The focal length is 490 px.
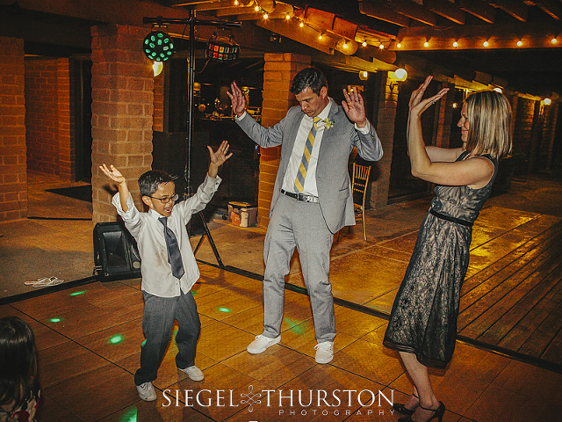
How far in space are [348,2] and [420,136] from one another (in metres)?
3.93

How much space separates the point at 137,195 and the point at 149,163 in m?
0.41

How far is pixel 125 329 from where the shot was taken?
359 centimetres

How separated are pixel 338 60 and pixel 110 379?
5.91 meters

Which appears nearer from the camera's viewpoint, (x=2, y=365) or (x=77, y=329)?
(x=2, y=365)

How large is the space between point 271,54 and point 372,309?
3.99m

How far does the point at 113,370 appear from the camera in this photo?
9.92 ft

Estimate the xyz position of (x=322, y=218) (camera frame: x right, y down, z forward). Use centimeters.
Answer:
(27, 5, 314)

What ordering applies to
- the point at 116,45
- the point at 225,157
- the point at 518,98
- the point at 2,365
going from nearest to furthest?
1. the point at 2,365
2. the point at 225,157
3. the point at 116,45
4. the point at 518,98

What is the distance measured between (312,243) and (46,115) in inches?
353

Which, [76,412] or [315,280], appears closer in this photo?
[76,412]

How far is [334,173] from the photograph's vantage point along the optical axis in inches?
121

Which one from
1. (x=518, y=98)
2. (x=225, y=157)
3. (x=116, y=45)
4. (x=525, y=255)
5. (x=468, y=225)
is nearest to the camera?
(x=468, y=225)

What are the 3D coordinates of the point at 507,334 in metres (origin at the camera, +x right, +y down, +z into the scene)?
(1.85, 1.01, 3.98)

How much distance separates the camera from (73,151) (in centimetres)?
974

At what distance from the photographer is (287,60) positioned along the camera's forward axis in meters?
6.57

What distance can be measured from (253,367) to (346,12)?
418 centimetres

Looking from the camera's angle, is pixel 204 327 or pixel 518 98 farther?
pixel 518 98

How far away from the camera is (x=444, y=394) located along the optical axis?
9.81 feet

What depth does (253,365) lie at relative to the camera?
3.18 meters

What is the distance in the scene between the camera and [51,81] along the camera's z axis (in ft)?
32.6

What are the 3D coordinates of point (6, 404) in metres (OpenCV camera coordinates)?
(-1.04, 0.74, 1.84)

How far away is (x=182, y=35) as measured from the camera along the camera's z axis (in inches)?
221
